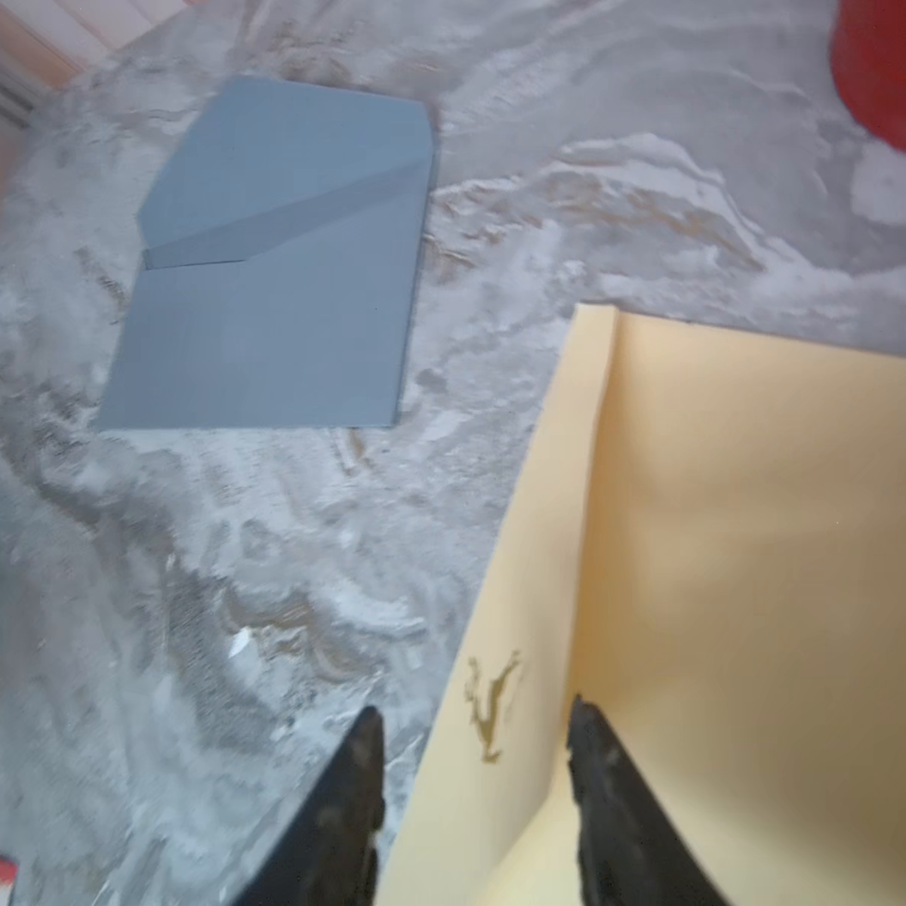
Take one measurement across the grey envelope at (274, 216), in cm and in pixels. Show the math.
Real size ≈ 17.5 cm
Endpoints: (245, 426), (294, 83)
Size in pixels = √((294 - 245)² + (426 - 83)²) = 346 px
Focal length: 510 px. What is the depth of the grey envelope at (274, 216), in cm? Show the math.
Depth = focal length · real size / size in pixels = 510 · 17.5 / 346 = 25.8 cm
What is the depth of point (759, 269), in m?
0.136
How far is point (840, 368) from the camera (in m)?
0.122
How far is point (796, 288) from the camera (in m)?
0.131
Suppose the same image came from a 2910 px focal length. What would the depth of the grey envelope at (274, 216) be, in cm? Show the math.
Depth = focal length · real size / size in pixels = 2910 · 17.5 / 346 = 147.2 cm
